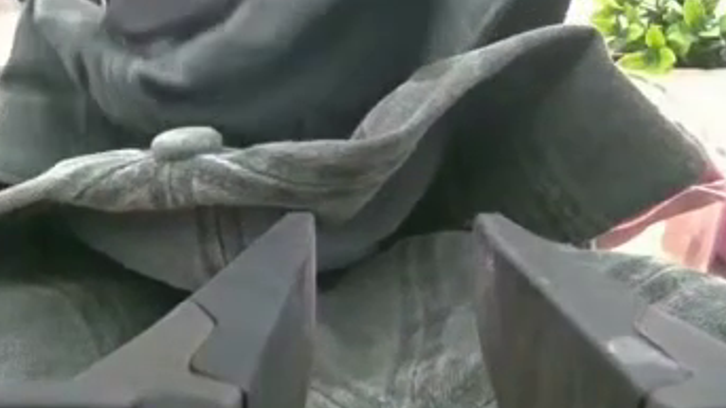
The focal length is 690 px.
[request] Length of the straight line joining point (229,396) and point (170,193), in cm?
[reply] 10.9
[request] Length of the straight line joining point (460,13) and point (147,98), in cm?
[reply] 8.6
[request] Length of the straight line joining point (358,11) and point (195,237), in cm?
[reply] 7.1
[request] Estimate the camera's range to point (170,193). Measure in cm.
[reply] 16.0
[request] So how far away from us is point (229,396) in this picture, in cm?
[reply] 5.8
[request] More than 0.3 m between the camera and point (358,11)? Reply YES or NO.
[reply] NO
